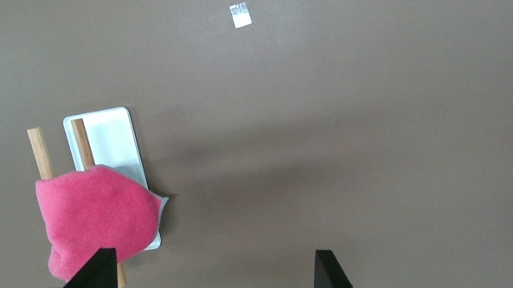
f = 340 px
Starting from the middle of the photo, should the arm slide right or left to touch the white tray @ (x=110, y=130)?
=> Left
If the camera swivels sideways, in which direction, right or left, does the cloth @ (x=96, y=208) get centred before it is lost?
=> Left
